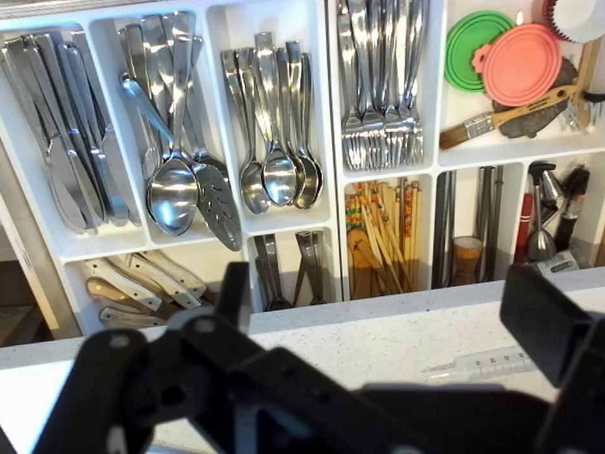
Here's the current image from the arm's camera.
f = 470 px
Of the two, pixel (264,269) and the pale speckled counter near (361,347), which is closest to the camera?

That would be the pale speckled counter near (361,347).

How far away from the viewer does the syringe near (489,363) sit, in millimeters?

I'd say 570 millimeters.

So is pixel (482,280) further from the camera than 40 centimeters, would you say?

yes

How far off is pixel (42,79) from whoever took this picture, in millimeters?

It's 512 millimeters away.

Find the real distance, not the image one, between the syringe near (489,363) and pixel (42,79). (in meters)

About 0.609 meters apart.

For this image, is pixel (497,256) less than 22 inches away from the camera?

no

